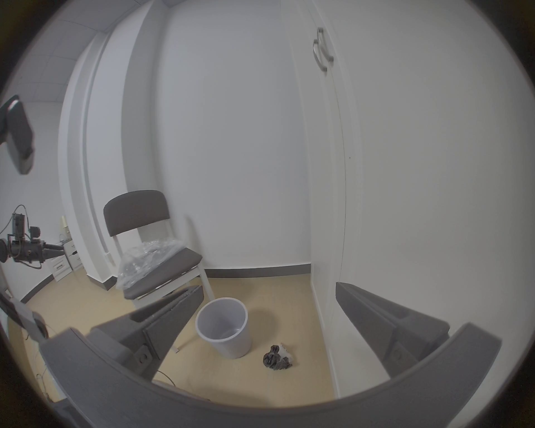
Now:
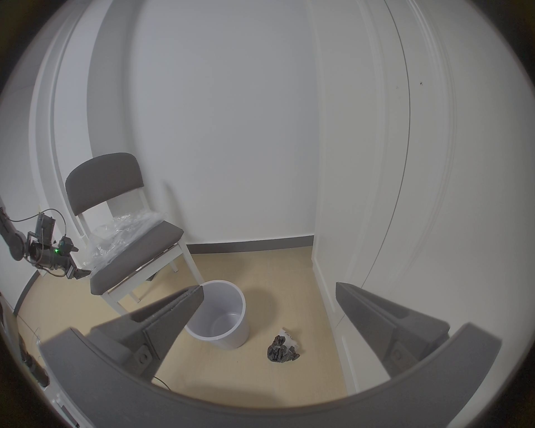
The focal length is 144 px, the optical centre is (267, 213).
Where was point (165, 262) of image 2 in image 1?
[187, 280]
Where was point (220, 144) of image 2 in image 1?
[233, 188]
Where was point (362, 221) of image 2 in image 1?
[331, 252]
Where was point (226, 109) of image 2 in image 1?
[237, 159]
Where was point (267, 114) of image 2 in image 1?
[270, 163]
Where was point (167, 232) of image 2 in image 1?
[189, 257]
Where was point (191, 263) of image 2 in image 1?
[207, 284]
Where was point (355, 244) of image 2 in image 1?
[330, 269]
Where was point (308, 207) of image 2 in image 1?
[307, 238]
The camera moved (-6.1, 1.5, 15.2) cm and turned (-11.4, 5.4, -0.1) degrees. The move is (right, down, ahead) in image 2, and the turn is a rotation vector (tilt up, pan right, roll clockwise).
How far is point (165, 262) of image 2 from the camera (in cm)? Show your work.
Same point in image 1: (187, 280)
Lens distortion: too large to triangulate
Depth ≈ 44.2 cm
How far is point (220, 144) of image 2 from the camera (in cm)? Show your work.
Same point in image 1: (233, 188)
Lens distortion: too large to triangulate
Depth ≈ 68.2 cm
